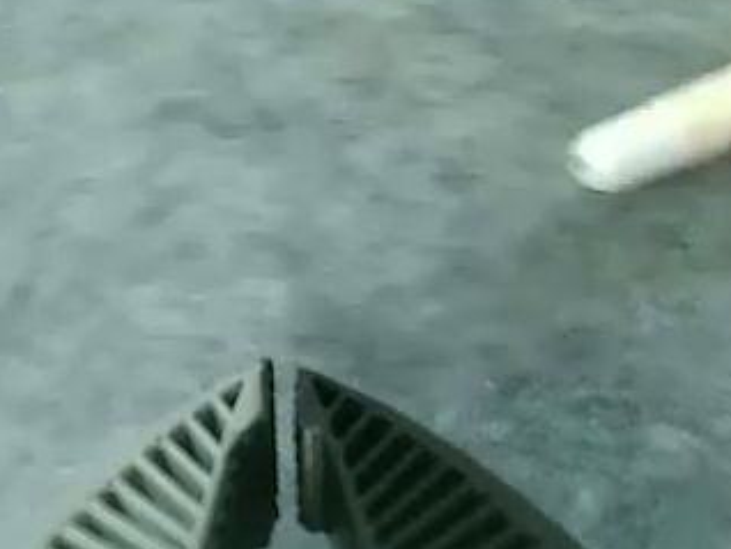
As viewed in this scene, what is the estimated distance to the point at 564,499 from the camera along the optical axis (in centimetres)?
15.5

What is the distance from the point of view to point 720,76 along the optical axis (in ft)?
0.536

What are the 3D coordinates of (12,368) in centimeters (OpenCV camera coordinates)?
(-5.4, 1.4, 16.0)

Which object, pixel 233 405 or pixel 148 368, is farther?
pixel 148 368

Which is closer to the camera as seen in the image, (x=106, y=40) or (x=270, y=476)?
(x=270, y=476)

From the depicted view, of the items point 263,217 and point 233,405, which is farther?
point 263,217

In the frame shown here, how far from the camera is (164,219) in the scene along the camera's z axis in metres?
0.165

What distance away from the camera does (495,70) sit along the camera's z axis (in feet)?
0.555

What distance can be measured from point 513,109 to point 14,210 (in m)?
0.082

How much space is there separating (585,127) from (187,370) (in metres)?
0.074

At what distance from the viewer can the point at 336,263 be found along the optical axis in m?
0.163

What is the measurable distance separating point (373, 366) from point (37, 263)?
0.055 meters

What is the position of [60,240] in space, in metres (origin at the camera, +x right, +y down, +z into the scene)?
(-0.048, -0.005, 0.164)

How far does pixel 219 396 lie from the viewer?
121 mm

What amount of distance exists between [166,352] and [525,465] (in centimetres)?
5.7

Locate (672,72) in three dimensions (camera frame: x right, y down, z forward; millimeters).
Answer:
(50, -33, 168)

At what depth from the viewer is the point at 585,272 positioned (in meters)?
0.162

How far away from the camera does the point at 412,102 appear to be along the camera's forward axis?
0.552 feet

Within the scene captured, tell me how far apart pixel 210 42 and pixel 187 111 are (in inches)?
0.50

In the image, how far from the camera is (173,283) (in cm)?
16.2

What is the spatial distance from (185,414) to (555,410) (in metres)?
0.063
